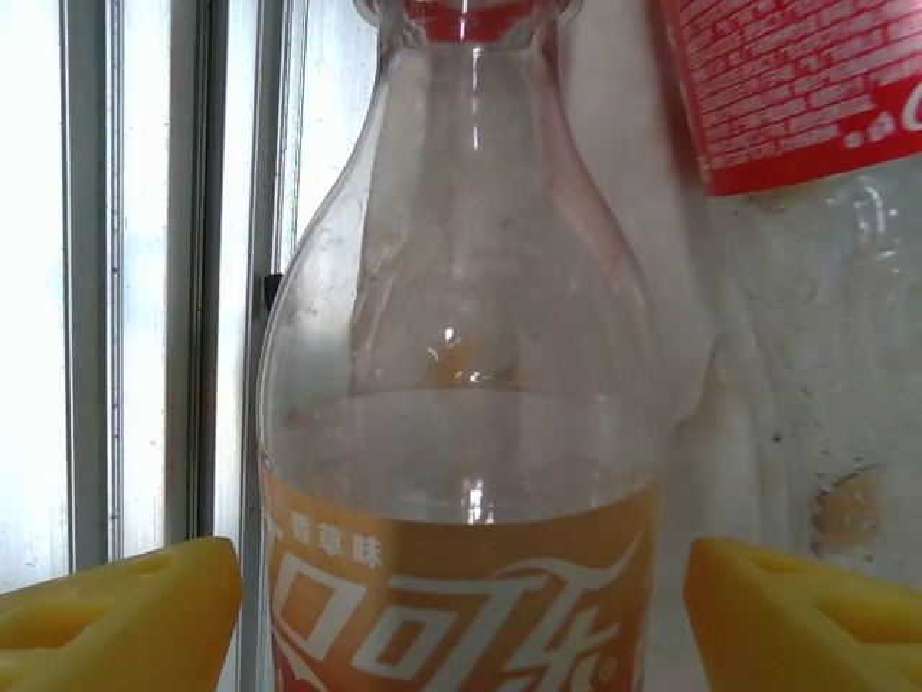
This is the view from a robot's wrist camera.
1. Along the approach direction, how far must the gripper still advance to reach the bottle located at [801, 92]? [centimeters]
About 2.4 cm
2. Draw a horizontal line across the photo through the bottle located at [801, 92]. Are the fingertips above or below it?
Below
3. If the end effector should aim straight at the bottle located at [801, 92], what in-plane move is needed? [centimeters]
Right by 5.1 cm and up by 7.1 cm
